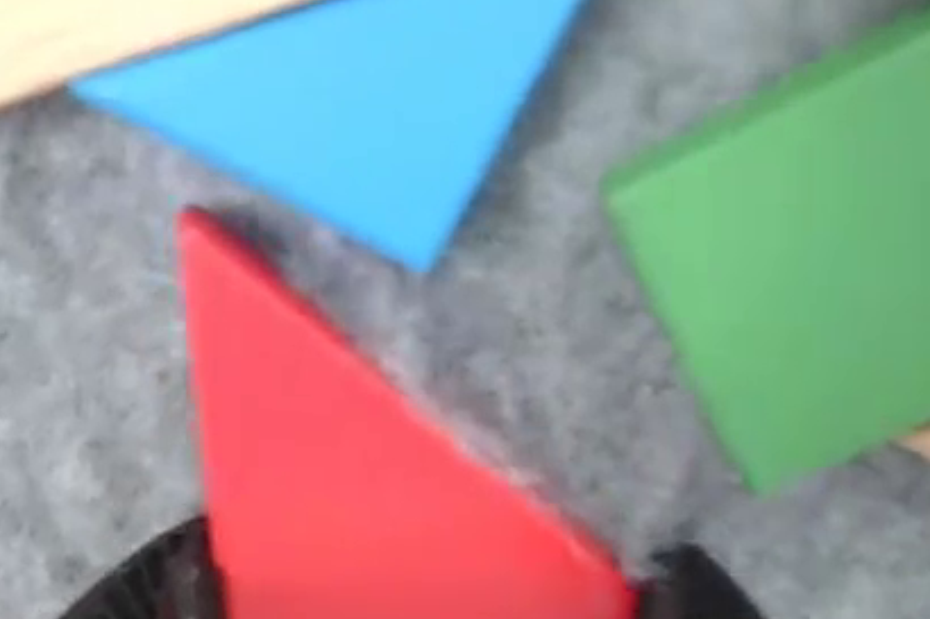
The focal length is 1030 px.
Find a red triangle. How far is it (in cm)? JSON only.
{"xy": [416, 608], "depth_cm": 11.5}
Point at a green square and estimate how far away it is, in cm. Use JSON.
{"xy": [863, 248], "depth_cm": 9.3}
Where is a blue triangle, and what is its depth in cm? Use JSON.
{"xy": [364, 105], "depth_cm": 8.7}
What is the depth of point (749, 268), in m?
0.094
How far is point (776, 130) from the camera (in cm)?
8.8
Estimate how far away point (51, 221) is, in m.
0.104
